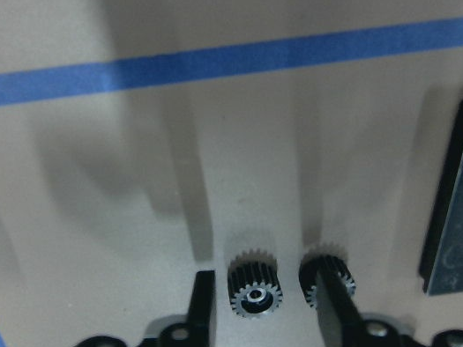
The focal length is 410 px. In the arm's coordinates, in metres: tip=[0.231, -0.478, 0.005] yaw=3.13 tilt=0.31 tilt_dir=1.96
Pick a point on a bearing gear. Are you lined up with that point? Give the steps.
Bearing gear: pixel (254, 291)
Spot straight below the gripper: (264, 286)
Offset right in the picture ≈ -0.004 m
Offset up in the picture ≈ -0.006 m
Picture right, in the arm's axes = (cos(yaw), sin(yaw)) = (cos(3.13), sin(3.13)) = (-1.000, 0.012)
Picture up, in the arm's axes = (-sin(yaw), cos(yaw)) = (-0.012, -1.000)
Move = offset right × picture right + offset up × picture up = -0.004 × (-1.000, 0.012) + (-0.006) × (-0.012, -1.000) = (0.004, 0.006) m
Target = tip + move = (0.231, -0.478) + (0.004, 0.006) = (0.235, -0.472) m
Length of the move = √(0.004² + 0.006²) = 0.007 m
Lined up (within 0.02 m)? 0.007 < 0.02, so yes
